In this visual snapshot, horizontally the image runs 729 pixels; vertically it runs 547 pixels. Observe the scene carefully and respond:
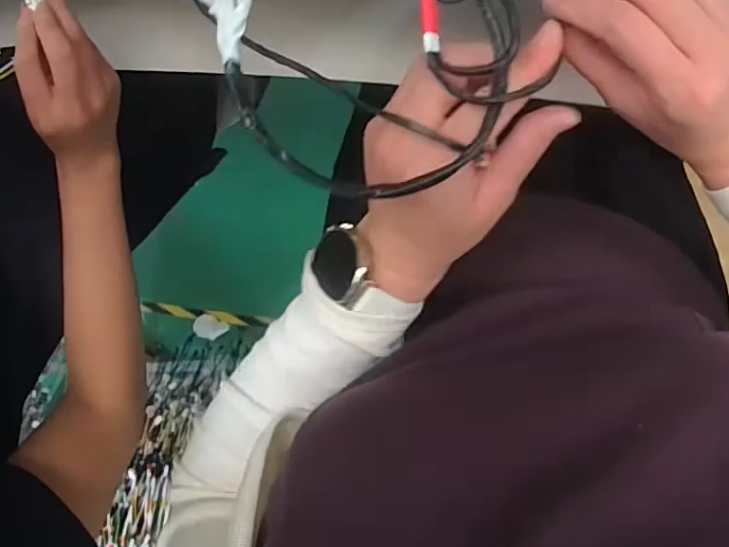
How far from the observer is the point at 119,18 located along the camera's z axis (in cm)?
44.6

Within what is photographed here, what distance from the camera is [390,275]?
12.08 inches

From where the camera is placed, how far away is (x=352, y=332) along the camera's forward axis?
30.7cm

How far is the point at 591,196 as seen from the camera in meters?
0.442

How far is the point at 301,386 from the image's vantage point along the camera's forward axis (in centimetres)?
32.6

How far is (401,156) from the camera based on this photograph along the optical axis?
24.9 cm

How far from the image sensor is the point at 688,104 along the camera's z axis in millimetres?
198
